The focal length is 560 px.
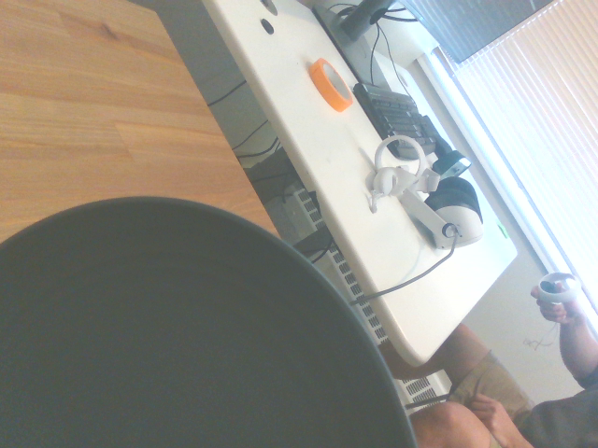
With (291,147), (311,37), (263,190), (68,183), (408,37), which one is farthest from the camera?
(408,37)

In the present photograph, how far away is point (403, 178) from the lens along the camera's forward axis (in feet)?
3.447

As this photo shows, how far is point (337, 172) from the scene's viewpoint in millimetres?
909

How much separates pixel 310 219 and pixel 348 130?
5.141 feet

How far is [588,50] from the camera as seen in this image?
7.173 feet

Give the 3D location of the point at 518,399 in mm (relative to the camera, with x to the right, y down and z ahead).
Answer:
(667, 500, 1712)

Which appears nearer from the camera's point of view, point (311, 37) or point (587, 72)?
point (311, 37)

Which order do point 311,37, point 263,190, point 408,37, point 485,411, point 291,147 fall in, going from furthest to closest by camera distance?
1. point 408,37
2. point 485,411
3. point 311,37
4. point 263,190
5. point 291,147

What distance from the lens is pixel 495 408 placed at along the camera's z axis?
1453mm

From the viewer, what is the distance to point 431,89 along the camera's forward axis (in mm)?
2479

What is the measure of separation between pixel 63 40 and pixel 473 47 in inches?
60.67

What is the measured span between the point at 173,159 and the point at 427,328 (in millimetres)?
499

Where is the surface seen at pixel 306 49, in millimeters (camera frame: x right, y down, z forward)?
(21, -371, 1143)

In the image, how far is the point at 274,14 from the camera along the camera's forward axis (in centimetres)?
108.7

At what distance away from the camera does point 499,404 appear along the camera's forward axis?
1.469 m

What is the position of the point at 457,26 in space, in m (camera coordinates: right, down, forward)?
(0.454, -0.580, 1.600)

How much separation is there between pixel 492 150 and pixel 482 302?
64.5 centimetres

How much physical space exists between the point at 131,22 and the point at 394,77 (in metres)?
1.321

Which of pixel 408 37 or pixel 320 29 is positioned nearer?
pixel 320 29

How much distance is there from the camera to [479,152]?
2.394 meters

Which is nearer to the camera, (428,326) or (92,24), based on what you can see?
(92,24)

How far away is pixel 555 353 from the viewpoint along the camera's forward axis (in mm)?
2306

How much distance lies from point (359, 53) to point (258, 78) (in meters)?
0.737
